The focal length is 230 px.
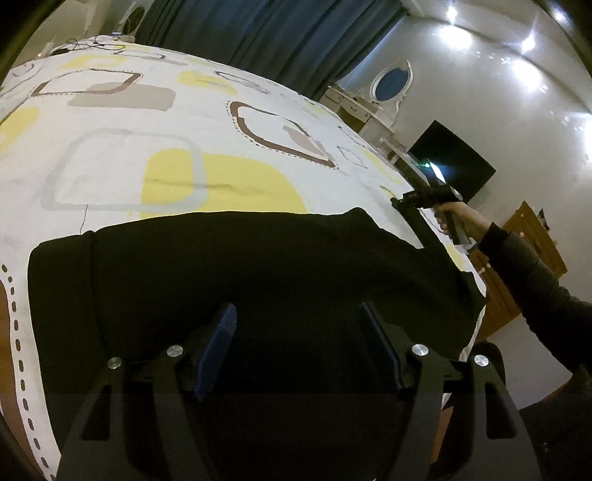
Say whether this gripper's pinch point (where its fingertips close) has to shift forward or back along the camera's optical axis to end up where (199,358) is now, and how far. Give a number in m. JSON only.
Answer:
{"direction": "back", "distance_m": 0.063}

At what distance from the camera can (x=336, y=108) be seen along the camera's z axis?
8.427ft

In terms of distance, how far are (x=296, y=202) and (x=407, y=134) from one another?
266.4 centimetres

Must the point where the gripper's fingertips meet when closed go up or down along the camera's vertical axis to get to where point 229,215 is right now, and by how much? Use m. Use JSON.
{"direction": "up", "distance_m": 0.057}

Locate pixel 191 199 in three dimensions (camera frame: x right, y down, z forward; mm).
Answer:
(-93, -41, 179)

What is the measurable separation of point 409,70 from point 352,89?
966 millimetres

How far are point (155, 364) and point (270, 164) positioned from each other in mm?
296

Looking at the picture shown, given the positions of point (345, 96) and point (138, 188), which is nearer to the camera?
point (138, 188)

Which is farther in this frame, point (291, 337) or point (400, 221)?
point (400, 221)

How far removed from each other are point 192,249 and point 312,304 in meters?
0.085

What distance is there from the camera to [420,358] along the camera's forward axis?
64 millimetres

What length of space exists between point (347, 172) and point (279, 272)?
0.434 metres

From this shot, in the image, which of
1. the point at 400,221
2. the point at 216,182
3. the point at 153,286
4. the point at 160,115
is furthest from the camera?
the point at 400,221

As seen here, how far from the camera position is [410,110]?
215.9 cm

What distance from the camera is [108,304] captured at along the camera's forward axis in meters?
0.080

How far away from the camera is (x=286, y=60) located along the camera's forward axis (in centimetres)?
223.5

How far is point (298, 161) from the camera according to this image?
0.379 metres

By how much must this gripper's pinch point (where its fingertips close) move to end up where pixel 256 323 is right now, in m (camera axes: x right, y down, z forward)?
(-0.024, 0.009, -0.008)

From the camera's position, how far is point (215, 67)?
2.587ft

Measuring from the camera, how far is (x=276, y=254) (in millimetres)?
157

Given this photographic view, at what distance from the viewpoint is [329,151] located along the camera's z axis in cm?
56.9

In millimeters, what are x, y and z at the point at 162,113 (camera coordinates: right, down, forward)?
(-206, -201, 254)

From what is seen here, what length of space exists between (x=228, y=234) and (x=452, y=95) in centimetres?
292.9

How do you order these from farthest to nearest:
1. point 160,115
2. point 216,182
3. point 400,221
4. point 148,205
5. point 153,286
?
point 400,221
point 160,115
point 216,182
point 148,205
point 153,286

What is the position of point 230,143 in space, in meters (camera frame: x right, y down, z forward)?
(-0.097, -0.149, 0.293)

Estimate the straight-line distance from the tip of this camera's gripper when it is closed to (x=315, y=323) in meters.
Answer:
0.021

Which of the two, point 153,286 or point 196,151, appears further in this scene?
point 196,151
